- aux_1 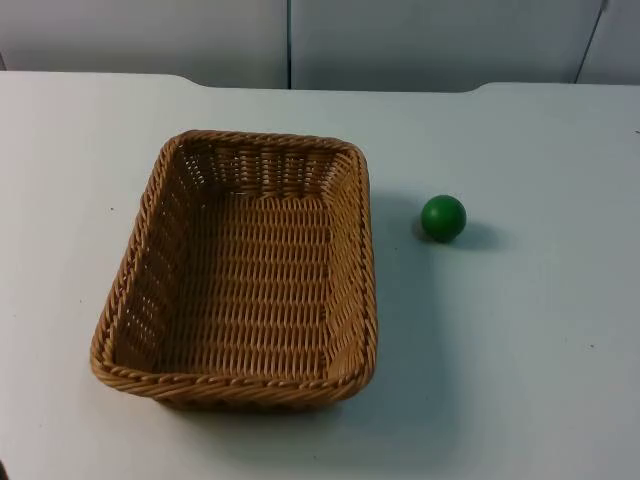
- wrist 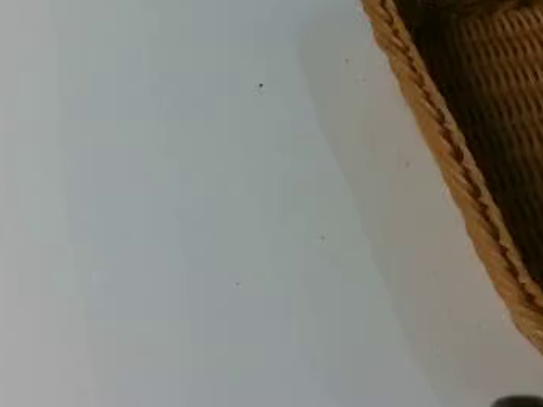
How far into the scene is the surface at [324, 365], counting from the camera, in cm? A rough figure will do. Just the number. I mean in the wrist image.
45

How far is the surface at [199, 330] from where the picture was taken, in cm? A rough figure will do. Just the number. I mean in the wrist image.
47

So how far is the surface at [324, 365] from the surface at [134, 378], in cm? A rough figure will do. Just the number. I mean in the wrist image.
9

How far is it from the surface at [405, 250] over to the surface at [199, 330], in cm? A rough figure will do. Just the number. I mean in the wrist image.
11

